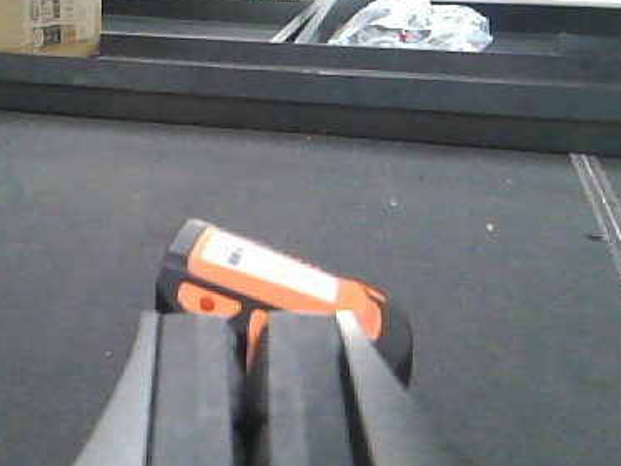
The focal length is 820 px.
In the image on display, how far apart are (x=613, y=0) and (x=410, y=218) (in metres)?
1.411

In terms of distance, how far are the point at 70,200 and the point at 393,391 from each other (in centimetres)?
73.8

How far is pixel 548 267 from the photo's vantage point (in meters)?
0.710

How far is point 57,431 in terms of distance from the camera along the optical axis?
1.669ft

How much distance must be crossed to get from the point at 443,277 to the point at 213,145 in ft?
1.188

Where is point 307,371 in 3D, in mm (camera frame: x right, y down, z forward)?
(-1, 17, 107)

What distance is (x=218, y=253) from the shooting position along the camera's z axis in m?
0.329

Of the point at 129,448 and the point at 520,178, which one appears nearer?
the point at 129,448

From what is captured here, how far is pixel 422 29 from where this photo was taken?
160.6 centimetres

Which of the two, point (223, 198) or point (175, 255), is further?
point (223, 198)

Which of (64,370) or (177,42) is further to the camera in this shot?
(177,42)

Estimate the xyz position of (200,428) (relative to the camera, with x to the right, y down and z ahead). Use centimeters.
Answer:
(-1.3, 2.2, 9.7)

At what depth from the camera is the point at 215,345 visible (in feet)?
0.369

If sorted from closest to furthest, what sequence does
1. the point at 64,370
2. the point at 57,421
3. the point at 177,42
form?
1. the point at 57,421
2. the point at 64,370
3. the point at 177,42

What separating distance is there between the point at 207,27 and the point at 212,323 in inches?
68.23

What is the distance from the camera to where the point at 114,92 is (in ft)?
3.296

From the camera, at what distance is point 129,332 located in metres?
0.604

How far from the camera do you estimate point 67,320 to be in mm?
614

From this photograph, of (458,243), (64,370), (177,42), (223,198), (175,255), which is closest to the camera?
(175,255)

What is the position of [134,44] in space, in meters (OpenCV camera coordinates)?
(-0.288, -0.309, 1.315)

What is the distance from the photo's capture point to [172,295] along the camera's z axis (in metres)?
0.314

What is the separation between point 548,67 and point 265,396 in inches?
45.44

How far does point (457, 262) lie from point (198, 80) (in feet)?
1.386
